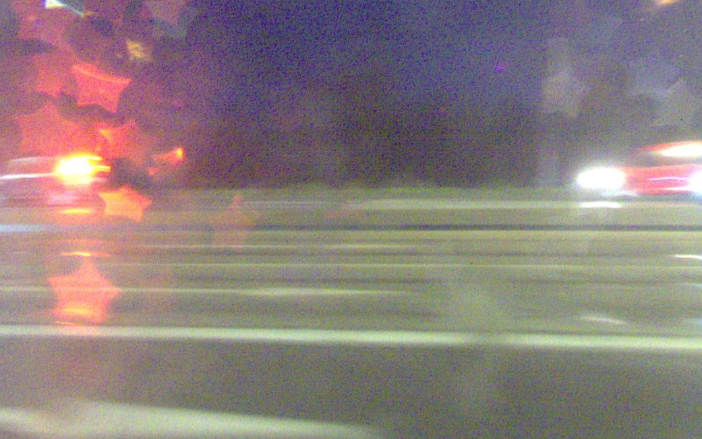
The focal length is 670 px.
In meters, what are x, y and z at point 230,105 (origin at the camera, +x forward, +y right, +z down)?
(70.21, -12.65, -11.66)

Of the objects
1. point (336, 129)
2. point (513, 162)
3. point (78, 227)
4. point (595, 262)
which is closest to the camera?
point (595, 262)

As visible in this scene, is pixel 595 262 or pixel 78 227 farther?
pixel 78 227

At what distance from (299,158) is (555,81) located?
46.2 feet

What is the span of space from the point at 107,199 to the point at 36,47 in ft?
73.8

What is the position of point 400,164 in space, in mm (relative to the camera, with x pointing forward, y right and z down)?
(34997, 2620, -2822)

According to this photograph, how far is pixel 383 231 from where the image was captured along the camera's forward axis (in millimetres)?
11676

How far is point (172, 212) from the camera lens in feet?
46.1

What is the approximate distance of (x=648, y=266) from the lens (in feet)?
25.2

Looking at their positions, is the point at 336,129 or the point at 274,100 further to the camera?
the point at 274,100

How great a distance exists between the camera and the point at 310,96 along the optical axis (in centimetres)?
4238

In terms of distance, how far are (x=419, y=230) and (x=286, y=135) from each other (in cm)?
2546

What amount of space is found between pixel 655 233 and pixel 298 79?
3333 centimetres

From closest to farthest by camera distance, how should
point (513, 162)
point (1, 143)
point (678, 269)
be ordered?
point (678, 269) < point (513, 162) < point (1, 143)

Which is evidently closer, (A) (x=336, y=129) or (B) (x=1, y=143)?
(A) (x=336, y=129)

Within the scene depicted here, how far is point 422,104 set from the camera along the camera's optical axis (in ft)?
121

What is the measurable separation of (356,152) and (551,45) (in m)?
13.1

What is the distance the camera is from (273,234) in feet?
38.6

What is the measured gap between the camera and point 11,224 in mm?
13324

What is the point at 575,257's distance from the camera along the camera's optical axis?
8.48 metres

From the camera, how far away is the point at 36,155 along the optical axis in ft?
135

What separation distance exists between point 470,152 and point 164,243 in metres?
25.2

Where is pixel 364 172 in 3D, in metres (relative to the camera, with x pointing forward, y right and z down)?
(35.37, 0.72, -2.43)
